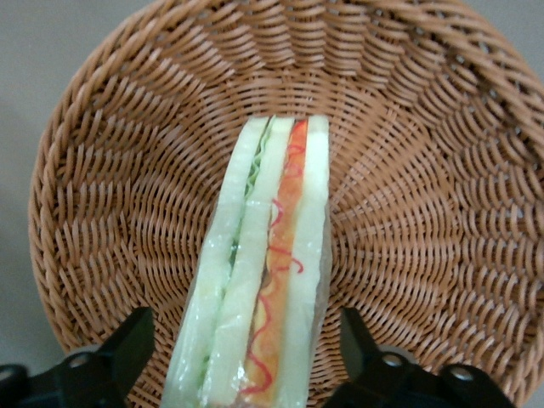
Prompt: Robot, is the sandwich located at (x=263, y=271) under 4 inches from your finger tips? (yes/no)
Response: yes

